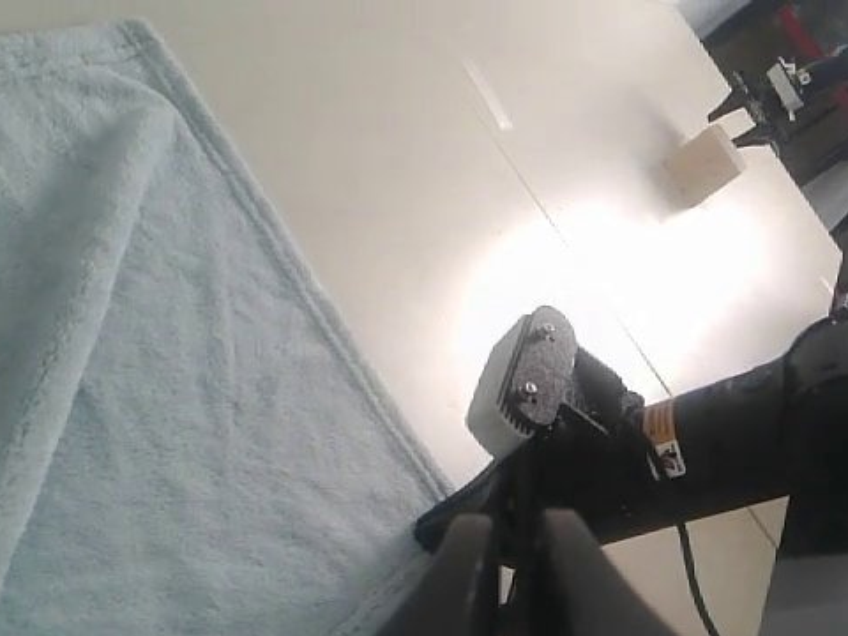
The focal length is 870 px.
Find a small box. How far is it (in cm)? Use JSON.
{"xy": [700, 166], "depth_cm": 119.4}
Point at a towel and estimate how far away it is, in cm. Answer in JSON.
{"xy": [112, 442], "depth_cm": 35.9}
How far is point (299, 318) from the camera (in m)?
0.482
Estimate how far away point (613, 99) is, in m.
1.155
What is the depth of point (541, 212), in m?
0.803
